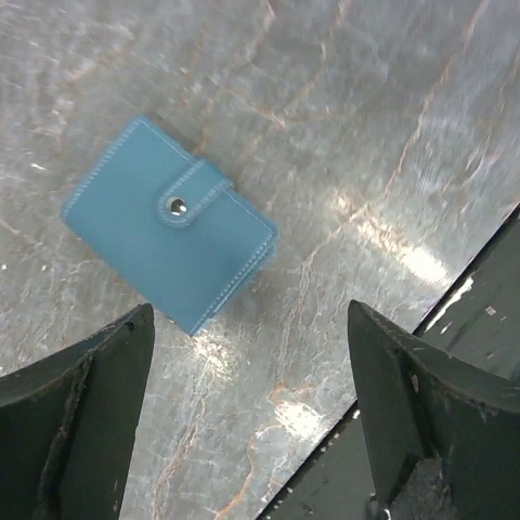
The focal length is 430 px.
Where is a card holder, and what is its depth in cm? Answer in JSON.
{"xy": [156, 210], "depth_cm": 23.3}
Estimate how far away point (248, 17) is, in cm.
24.6
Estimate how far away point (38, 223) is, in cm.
25.9
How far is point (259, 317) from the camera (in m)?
0.25
